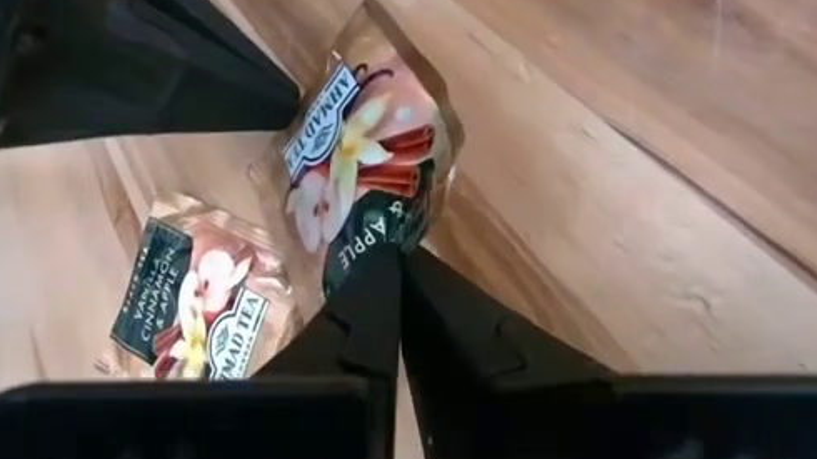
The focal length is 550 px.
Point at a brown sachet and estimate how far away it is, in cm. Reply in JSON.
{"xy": [352, 176], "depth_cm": 13.1}
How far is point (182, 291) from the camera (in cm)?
17.0
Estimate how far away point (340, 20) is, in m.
0.149
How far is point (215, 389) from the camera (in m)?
0.035
